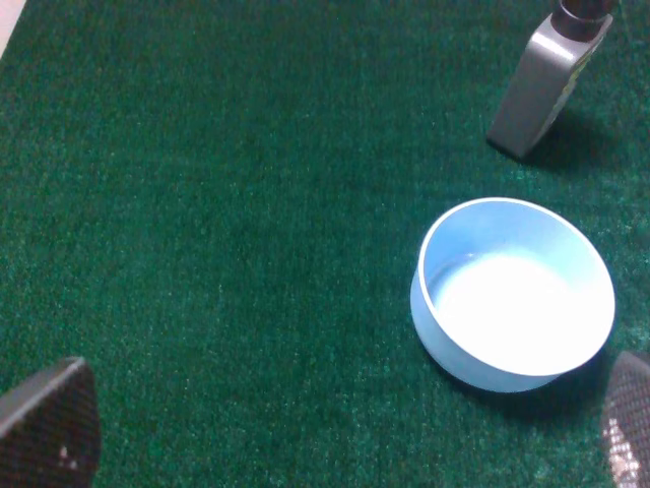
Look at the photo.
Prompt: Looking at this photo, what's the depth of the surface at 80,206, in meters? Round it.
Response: 0.44 m

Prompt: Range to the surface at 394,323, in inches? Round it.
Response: 16 in

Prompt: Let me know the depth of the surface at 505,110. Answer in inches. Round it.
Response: 19 in

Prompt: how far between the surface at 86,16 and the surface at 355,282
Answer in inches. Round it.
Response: 14 in

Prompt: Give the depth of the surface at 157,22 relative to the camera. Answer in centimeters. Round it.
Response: 57 cm

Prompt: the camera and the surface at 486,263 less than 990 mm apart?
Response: yes

